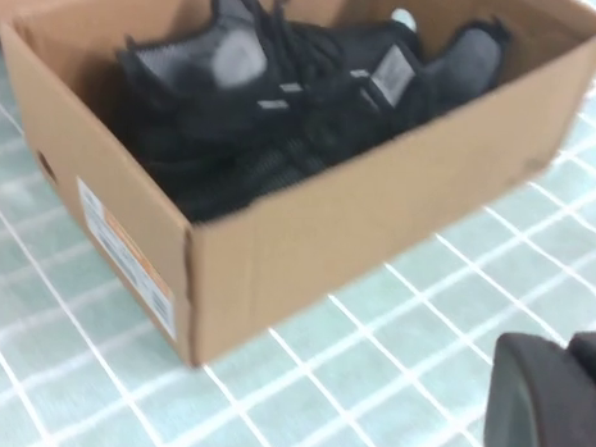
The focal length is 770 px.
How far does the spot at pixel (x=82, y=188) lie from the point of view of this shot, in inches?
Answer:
About 18.0 in.
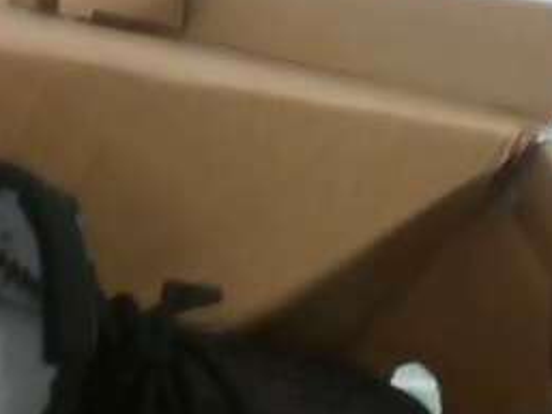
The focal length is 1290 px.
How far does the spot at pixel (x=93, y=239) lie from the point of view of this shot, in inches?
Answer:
About 12.7 in.
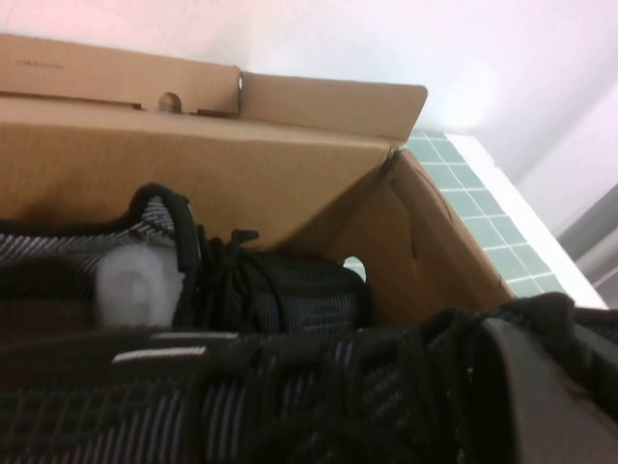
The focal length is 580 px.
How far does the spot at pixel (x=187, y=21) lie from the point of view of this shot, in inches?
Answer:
About 17.9 in.
